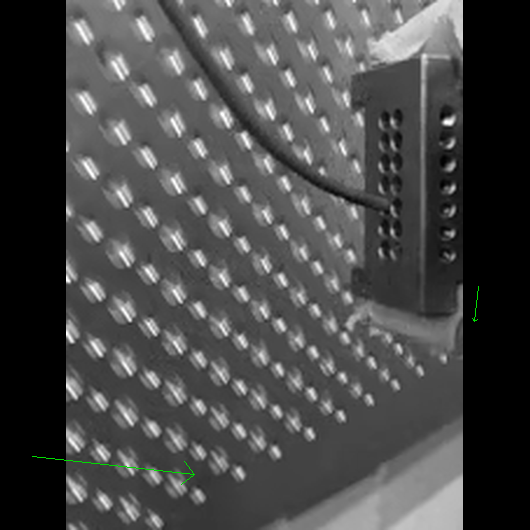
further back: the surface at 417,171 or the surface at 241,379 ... The surface at 241,379.
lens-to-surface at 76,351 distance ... 23.0cm.
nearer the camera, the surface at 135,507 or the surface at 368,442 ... The surface at 135,507.
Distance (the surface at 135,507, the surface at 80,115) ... 14.5cm.
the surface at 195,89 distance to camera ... 22.6cm.
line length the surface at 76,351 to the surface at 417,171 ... 15.2cm.
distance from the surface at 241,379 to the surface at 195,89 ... 11.9cm.
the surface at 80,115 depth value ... 20.4cm.
